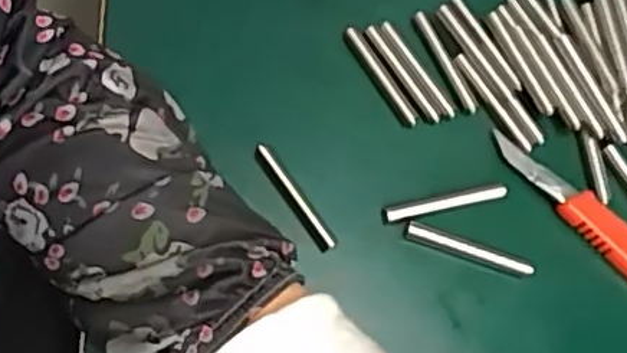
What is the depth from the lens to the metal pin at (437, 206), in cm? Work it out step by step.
Edges: (382, 216), (507, 190)
Real span across the view: about 5.9 cm
Span in pixels = sqrt((507 - 382)^2 + (216 - 190)^2) = 128 px
Focal length: about 800 px
Distance = focal length * real span / span in pixels = 800 * 5.9 / 128 = 36.9 cm
